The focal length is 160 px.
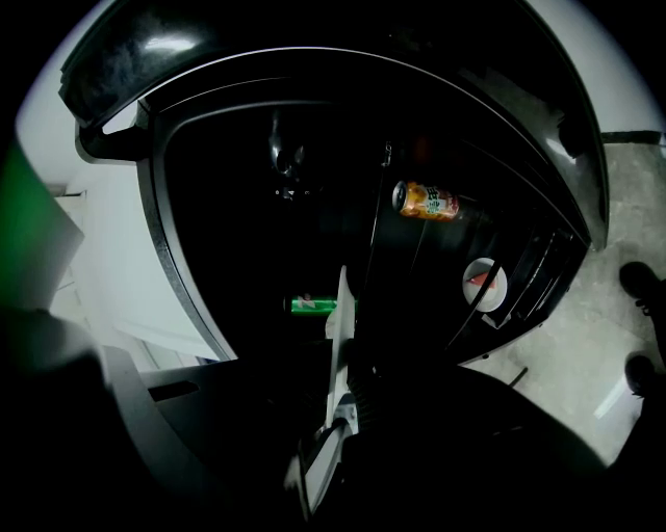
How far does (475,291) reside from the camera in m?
0.37

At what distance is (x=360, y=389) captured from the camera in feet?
0.27

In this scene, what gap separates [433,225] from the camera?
0.37 meters

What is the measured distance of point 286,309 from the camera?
290 mm

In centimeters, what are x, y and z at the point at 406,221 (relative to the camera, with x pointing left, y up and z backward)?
(-16.0, 10.4, -35.5)

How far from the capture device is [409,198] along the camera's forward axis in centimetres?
22.7

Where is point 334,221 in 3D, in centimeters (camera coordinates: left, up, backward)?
(1.1, 9.4, -33.5)

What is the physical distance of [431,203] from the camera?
226mm

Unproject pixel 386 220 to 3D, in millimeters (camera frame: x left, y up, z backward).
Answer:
(-109, 103, -351)

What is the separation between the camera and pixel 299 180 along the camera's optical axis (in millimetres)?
113

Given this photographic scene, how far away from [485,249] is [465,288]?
0.498 ft

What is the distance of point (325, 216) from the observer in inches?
12.91

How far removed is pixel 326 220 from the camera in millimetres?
333
